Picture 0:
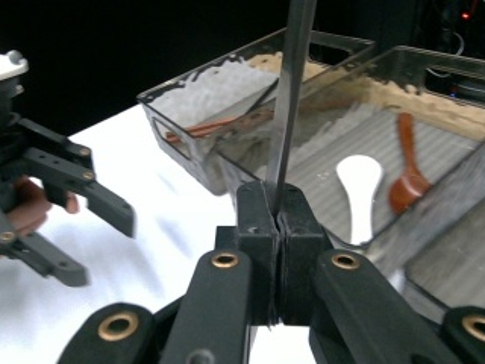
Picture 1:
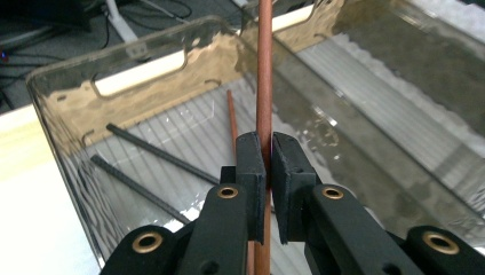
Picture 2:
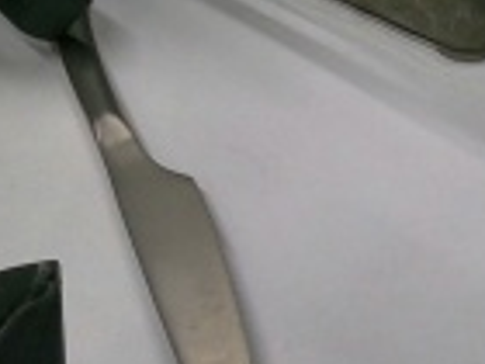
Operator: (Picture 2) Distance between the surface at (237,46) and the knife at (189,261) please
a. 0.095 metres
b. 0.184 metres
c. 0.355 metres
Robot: a.
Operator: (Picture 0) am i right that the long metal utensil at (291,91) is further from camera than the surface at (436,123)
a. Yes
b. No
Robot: b.
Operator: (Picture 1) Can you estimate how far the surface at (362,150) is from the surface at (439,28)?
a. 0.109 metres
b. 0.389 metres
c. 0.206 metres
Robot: c.
